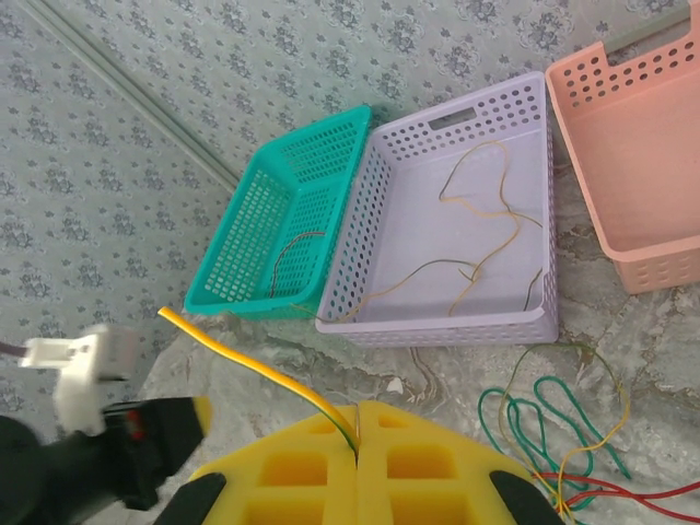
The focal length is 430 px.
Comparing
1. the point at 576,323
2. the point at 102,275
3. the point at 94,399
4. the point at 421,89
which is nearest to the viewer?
the point at 94,399

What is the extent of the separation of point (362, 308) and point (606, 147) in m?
0.353

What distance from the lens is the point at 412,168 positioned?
0.672 metres

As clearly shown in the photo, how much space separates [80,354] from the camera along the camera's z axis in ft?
0.960

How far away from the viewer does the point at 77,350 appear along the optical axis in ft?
0.968

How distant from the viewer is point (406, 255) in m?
0.583

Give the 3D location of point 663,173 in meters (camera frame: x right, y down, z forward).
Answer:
(0.327, -0.094, 0.443)

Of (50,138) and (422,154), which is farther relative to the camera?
(50,138)

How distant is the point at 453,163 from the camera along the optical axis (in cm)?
62.8

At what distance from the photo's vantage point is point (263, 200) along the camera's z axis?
77.4 centimetres

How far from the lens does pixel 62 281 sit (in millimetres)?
741

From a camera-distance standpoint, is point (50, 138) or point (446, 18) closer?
point (446, 18)

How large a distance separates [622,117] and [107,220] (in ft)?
2.783

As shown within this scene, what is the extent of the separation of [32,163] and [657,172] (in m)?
0.907

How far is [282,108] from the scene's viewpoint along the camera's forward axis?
782 millimetres

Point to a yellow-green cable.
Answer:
(238, 357)

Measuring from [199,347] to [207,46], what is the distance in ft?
1.679

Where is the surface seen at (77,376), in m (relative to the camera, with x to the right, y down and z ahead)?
(-0.186, 0.077, 0.287)
